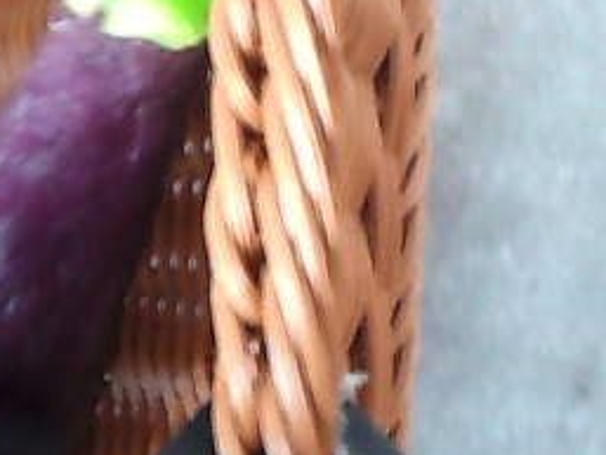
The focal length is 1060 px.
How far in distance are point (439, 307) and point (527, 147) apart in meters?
0.045

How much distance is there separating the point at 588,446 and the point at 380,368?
10.7cm

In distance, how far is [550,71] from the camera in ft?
0.853

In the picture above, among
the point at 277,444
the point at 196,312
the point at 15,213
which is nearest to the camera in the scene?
the point at 277,444

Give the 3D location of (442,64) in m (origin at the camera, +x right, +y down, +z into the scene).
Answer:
(0.036, -0.042, 0.276)

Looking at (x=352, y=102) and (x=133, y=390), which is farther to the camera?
(x=133, y=390)

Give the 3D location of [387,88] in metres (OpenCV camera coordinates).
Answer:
(0.012, -0.019, 0.147)

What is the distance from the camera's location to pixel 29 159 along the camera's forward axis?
21.5 cm

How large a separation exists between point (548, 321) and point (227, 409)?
0.486ft

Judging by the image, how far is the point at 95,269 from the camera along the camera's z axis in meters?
0.218

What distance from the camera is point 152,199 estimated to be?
22.8 cm

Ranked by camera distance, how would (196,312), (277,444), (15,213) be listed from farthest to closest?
1. (196,312)
2. (15,213)
3. (277,444)

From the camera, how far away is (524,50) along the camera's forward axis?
26.5 cm

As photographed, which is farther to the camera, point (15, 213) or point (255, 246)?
point (15, 213)

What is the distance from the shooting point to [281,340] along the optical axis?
0.359 ft

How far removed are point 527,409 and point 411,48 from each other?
11.6 centimetres

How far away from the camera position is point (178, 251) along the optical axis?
0.792ft

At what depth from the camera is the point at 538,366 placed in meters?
0.245

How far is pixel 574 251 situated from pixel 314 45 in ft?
0.499

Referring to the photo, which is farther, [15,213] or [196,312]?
[196,312]

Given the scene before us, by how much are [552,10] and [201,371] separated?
12.3cm

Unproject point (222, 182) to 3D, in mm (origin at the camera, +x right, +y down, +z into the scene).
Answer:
(-9, -5, 114)

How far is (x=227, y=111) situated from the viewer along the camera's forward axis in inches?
4.60
